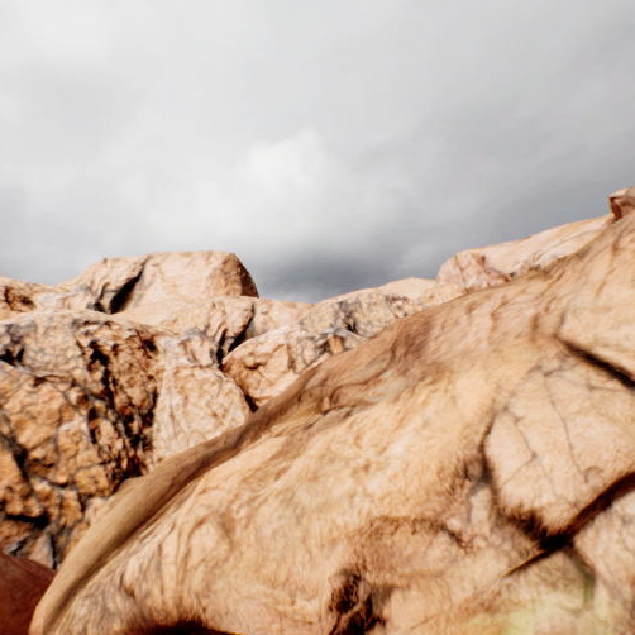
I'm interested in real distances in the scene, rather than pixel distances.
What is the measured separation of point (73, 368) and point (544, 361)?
101 feet

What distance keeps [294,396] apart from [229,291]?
6347cm

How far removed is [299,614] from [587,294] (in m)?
6.70

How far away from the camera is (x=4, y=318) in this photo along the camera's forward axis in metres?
63.1

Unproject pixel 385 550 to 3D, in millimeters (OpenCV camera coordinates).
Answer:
(853, 2996, 5093)

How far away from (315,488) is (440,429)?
1849mm

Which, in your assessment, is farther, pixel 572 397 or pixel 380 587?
pixel 572 397

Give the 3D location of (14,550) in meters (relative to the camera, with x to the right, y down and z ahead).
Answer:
(-19.24, 14.85, 24.07)

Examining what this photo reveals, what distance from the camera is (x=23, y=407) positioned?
2567 centimetres

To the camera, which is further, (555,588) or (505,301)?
(505,301)

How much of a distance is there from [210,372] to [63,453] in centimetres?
1378

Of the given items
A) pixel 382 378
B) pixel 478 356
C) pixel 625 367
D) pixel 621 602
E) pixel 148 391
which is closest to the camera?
pixel 621 602

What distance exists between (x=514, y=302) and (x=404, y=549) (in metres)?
5.40

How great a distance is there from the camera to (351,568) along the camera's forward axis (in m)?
4.95

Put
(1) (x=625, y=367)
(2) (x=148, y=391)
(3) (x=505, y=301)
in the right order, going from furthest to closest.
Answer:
1. (2) (x=148, y=391)
2. (3) (x=505, y=301)
3. (1) (x=625, y=367)

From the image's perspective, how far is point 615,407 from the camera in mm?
5367

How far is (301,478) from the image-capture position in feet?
17.5

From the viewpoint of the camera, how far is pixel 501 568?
16.0 feet

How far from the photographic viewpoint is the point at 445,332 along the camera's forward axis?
27.7ft

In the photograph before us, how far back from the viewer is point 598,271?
24.9ft

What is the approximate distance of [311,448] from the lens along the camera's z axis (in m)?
5.64

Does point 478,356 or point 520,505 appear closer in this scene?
point 520,505

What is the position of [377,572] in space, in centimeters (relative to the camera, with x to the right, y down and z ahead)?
(75, 325, 504)
